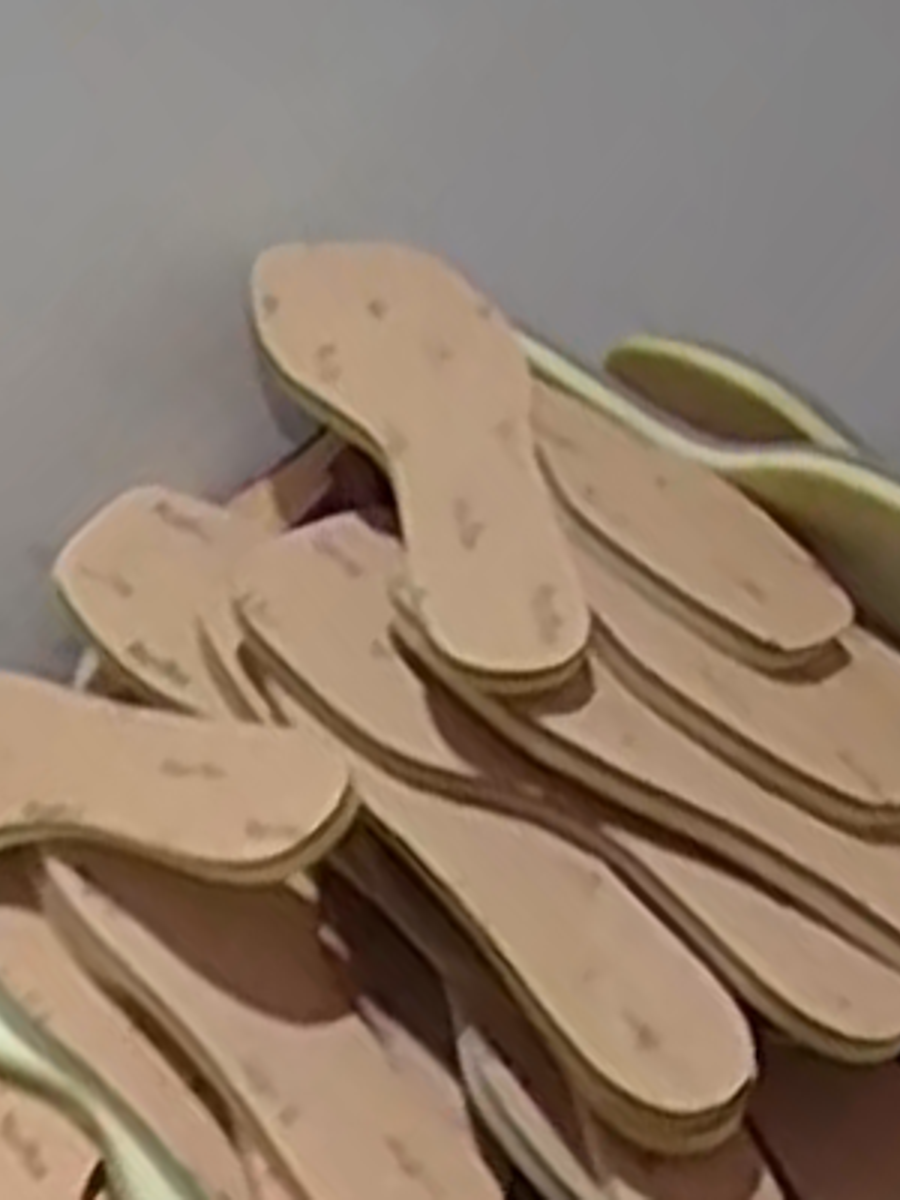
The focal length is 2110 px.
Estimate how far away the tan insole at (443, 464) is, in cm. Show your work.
Edge pixels: (295, 242), (547, 688)
Real size ≈ 16.9 cm
Apparent size = √((547 − 295)² + (688 − 242)²) = 512 px
Distance from the camera = focal length × real size / apparent size = 2110 × 16.9 / 512 = 69.6 cm
